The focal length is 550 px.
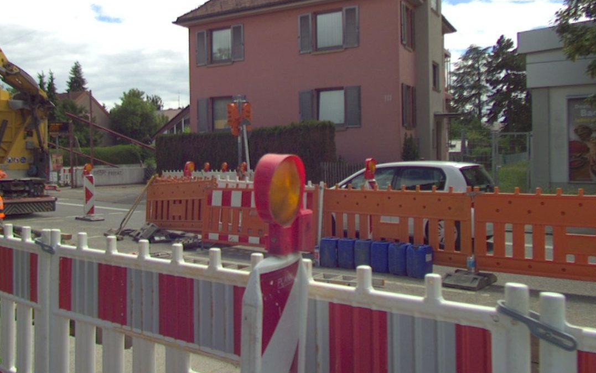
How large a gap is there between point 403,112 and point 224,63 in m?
7.89

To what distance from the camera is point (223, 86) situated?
2293cm

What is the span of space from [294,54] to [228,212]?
13645mm

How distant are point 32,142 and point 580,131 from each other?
16141 millimetres

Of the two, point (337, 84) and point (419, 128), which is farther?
point (419, 128)

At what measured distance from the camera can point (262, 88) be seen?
72.8 feet

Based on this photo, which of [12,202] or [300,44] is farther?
[300,44]

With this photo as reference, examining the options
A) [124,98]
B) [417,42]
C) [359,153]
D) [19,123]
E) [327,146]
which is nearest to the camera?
[19,123]

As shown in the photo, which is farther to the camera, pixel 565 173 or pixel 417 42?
pixel 417 42

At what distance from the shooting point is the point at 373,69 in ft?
66.9

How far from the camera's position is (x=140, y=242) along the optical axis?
1016cm

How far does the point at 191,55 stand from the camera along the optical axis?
23471 millimetres

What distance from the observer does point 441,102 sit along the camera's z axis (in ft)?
79.1

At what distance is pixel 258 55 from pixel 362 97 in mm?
4651

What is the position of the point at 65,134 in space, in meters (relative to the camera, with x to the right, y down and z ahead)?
(-12.01, -2.58, 27.19)

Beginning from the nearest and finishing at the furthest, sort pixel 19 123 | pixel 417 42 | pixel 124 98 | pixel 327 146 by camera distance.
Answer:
pixel 19 123 < pixel 327 146 < pixel 417 42 < pixel 124 98

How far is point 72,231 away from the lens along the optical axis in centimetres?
1315

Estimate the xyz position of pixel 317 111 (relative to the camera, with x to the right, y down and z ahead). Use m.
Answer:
(0.75, -2.82, 21.59)

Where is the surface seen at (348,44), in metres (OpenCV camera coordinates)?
(1.82, -5.09, 20.63)

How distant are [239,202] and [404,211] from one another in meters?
2.68

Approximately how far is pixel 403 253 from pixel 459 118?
1621 cm

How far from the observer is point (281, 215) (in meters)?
8.63

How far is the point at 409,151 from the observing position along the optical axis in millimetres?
20055
